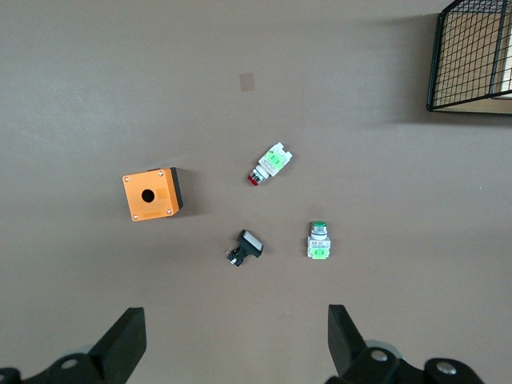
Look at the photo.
### Give the vertical distance between the gripper's pointing direction and the orange box @ (154,194) in the hand-mounted camera view. Use inches.
1.3 inches up

### Which way to the orange box @ (154,194) from the tool tip, left or right?
left

### Along the viewing direction, how far away is the orange box @ (154,194)? Use inches.
20.2 inches

